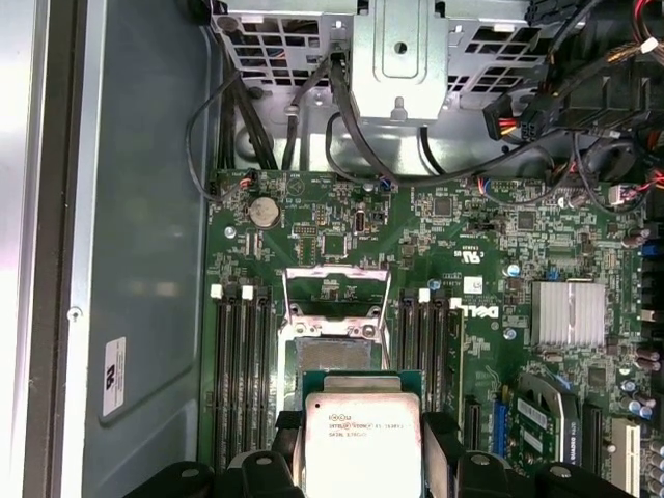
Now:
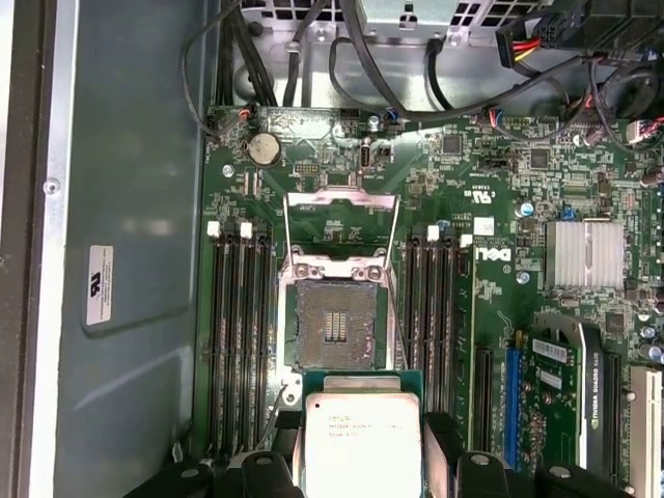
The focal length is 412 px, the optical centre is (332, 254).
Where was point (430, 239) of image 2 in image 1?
[421, 301]
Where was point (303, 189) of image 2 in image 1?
[301, 250]
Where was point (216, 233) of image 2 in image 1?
[218, 296]
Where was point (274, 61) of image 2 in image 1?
[274, 122]
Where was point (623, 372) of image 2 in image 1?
[604, 424]
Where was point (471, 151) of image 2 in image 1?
[461, 213]
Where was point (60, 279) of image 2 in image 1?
[83, 397]
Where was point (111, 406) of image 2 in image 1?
[124, 479]
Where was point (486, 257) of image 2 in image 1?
[474, 315]
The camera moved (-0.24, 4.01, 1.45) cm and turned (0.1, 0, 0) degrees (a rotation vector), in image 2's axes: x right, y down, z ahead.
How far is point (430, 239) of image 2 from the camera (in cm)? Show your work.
In image 1: (421, 301)
Lens distortion: small
Corrected for the turn = (421, 301) rotated by (-0.1, 0, 0) degrees = (421, 302)
Parallax in y = 302 − 239 = 63 px
Pixels from centre = 302 − 254 = 48 px
Depth = (focal length × move down − pixels from centre × move ahead) ÷ parallax = (412 × 4.01 − 48 × 1.45) ÷ 63 = (1652.12 − 69.6) ÷ 63 = 1582.52 ÷ 63 = 25.1 cm
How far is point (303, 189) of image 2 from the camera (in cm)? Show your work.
In image 1: (301, 250)
Lens distortion: small
Corrected for the turn = (301, 250) rotated by (-0.1, 0, 0) degrees = (301, 251)
Parallax in y = 251 − 189 = 62 px
Pixels from centre = 251 − 254 = -3 px
Depth = (focal length × move down − pixels from centre × move ahead) ÷ parallax = (412 × 4.01 − (-3) × 1.45) ÷ 62 = (1652.12 − (-4.35)) ÷ 62 = 1656.47 ÷ 62 = 26.7 cm
